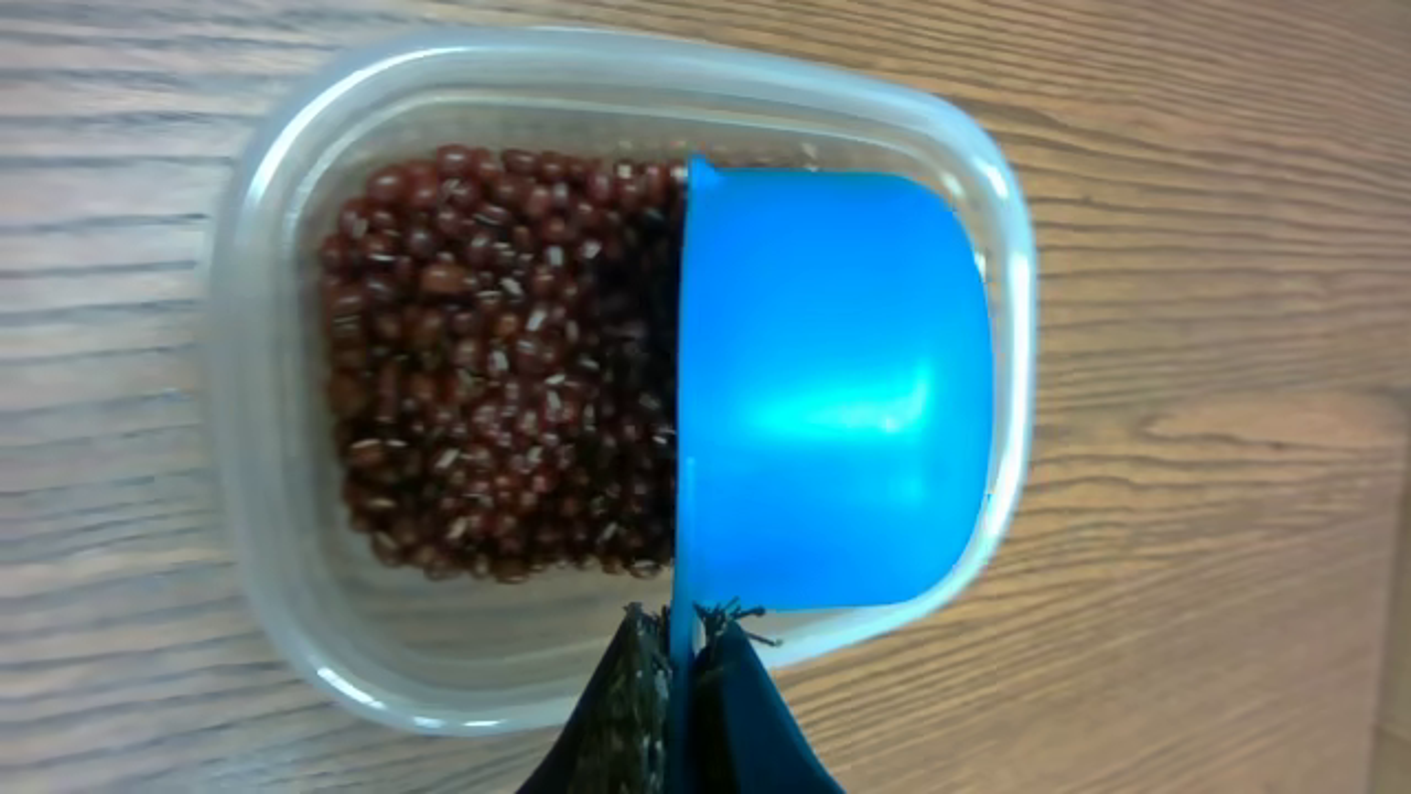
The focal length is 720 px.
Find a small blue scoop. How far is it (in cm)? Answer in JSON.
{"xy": [834, 409], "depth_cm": 10.3}
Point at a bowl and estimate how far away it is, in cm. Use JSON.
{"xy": [457, 658], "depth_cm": 18.7}
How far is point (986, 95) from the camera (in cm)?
24.5
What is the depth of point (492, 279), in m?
0.14
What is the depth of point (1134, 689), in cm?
32.6
